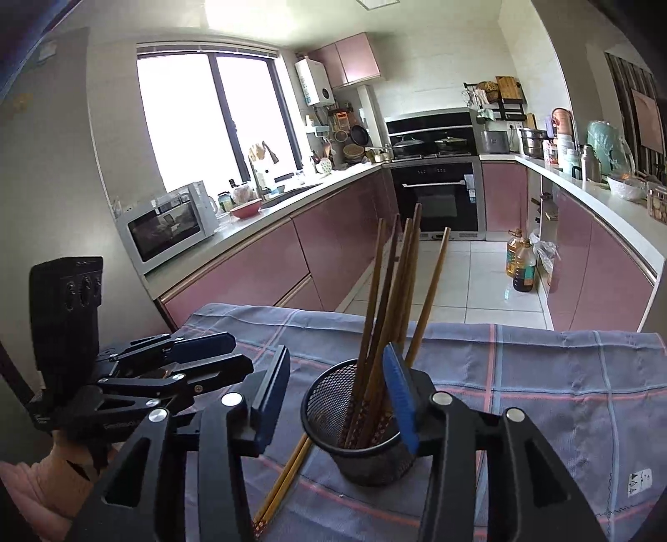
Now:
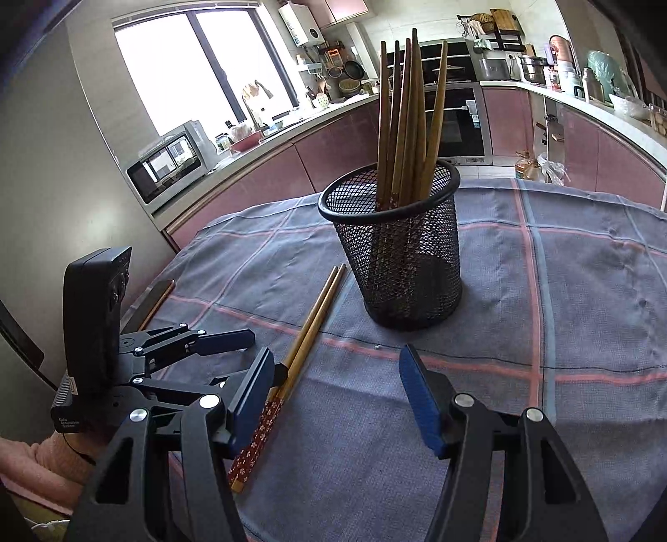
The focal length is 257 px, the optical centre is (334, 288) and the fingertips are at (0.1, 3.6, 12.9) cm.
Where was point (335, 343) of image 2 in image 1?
[310, 486]
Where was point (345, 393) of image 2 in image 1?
[314, 525]
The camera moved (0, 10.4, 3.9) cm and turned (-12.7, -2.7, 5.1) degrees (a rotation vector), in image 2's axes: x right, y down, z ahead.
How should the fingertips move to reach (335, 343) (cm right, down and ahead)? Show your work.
Match in image 1: (310, 486)
Lens distortion: too large to triangulate
Depth ≈ 19.2 cm
Right of the camera = (x − centre x) × depth / focal length = (335 − 334) × 19.2 / 257 = 0.1 cm
Down from the camera = (y − centre y) × depth / focal length = (343 − 288) × 19.2 / 257 = 4.1 cm
Offset = (right, down, depth) − fingertips = (0.1, 4.1, 19.2) − (0.1, 3.6, 12.9) = (0.0, 0.5, 6.3) cm
Would the fingertips close on that exact spot? no
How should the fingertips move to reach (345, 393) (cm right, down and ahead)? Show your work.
Match in image 1: (314, 525)
Lens distortion: too large to triangulate
Depth ≈ 15.8 cm
Right of the camera ≈ 0.7 cm
Down from the camera ≈ 6.9 cm
Offset = (right, down, depth) − fingertips = (0.7, 6.9, 15.8) − (0.1, 3.6, 12.9) = (0.6, 3.3, 2.9) cm
Would the fingertips close on that exact spot? no
